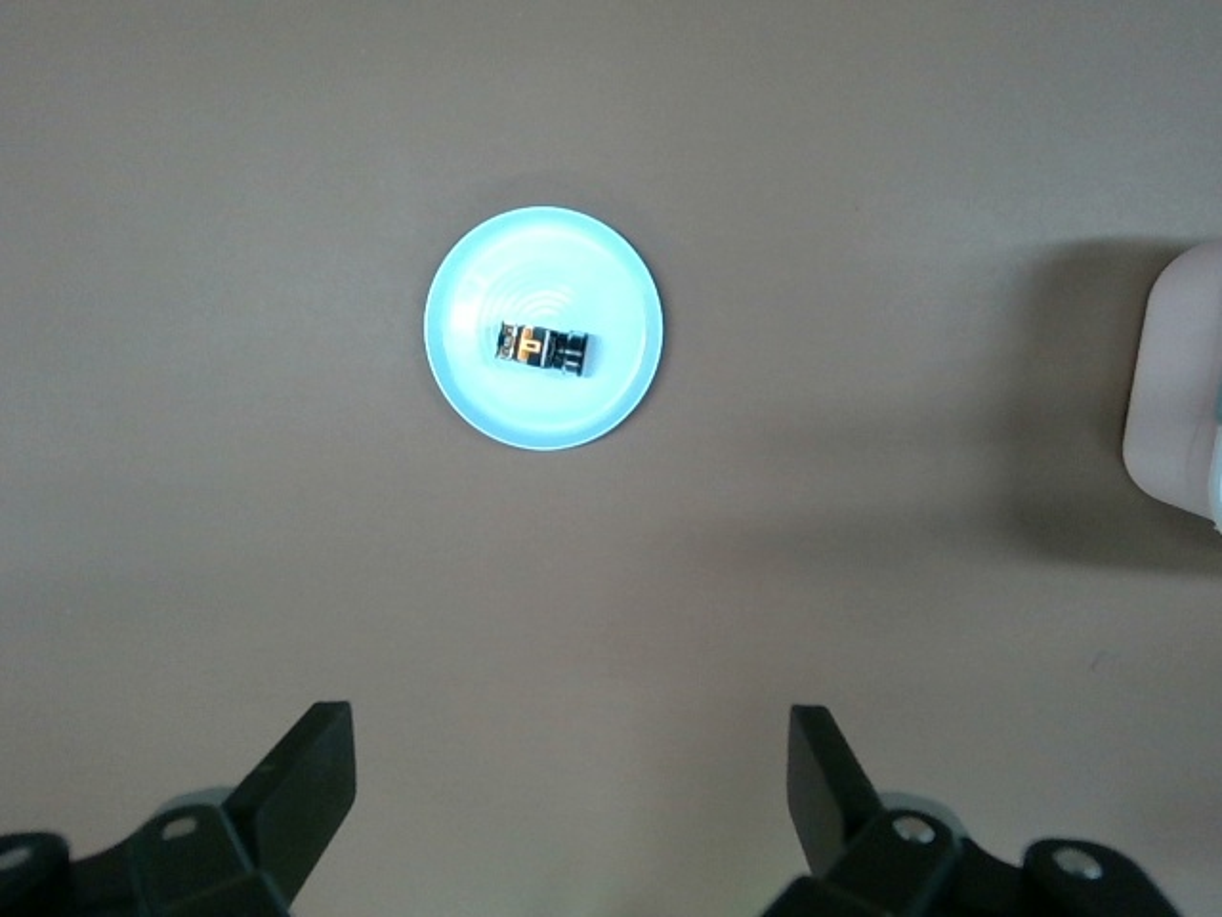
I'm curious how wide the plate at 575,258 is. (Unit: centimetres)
I'd put it at 18.5 cm.
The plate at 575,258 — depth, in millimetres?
Close to 572 mm.
